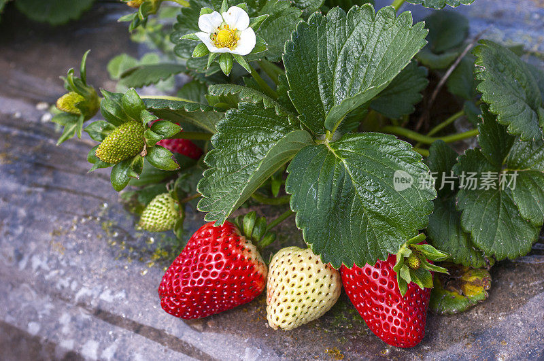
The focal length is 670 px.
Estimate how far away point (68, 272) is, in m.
0.325
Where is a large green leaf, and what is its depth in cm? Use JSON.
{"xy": [359, 196], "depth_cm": 25.4}
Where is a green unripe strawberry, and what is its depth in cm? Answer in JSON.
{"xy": [122, 143], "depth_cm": 26.5}
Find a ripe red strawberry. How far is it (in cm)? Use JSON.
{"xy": [396, 292], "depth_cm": 26.5}
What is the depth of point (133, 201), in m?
0.342
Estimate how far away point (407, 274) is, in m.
0.252
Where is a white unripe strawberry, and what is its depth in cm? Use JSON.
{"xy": [299, 288], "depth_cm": 26.9}
